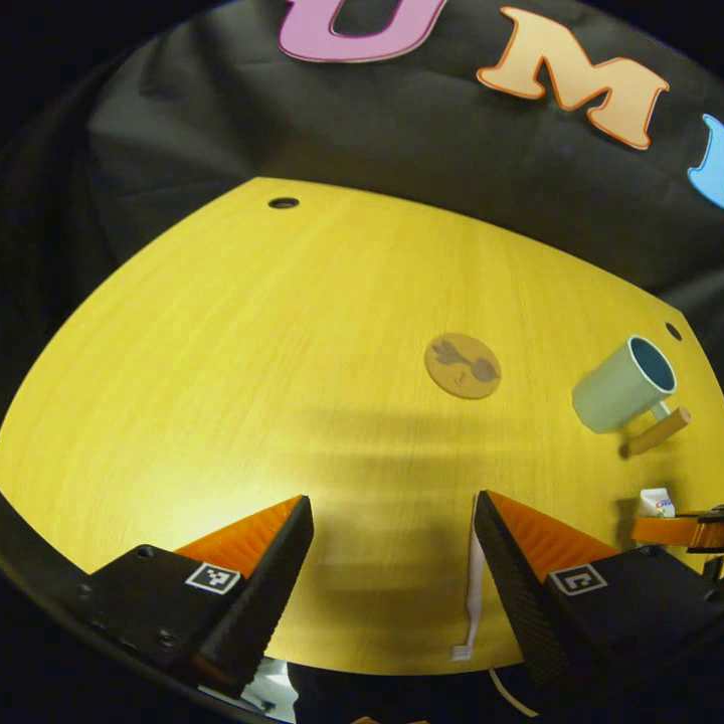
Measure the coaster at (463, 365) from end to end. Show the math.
Real size ~ 8.3 cm
Opposite edges: (425, 352), (500, 380)
Apparent size = sqrt((500 - 425)**2 + (380 - 352)**2) = 80 px
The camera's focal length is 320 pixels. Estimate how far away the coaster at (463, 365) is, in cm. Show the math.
Distance = focal length * real size / apparent size = 320 * 8.3 / 80 = 33.2 cm
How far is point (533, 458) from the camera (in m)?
0.270
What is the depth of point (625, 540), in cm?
22.5
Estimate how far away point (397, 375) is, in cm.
29.3
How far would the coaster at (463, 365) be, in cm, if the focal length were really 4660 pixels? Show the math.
Distance = focal length * real size / apparent size = 4660 * 8.3 / 80 = 483.5 cm
